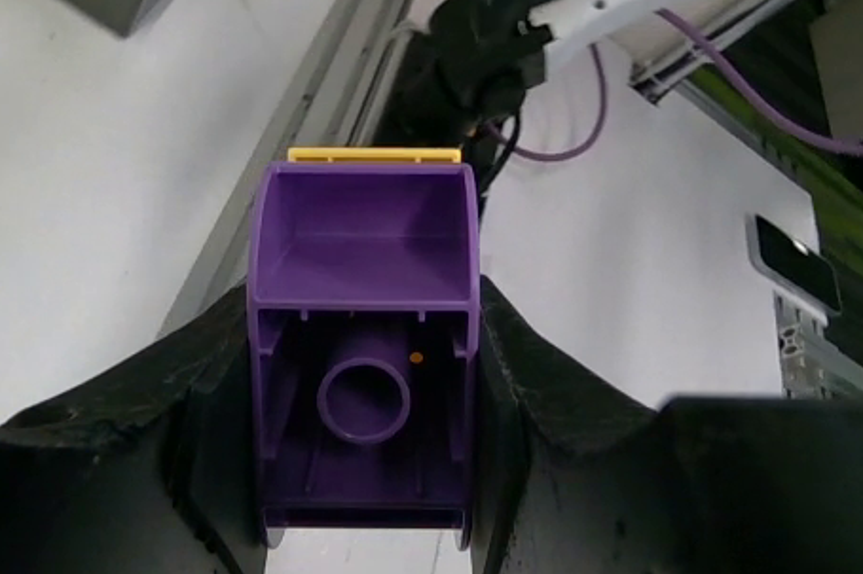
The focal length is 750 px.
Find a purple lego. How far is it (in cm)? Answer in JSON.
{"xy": [363, 260], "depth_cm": 11.8}
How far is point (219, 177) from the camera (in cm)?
50.7
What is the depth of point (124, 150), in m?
0.476
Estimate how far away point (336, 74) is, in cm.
61.8
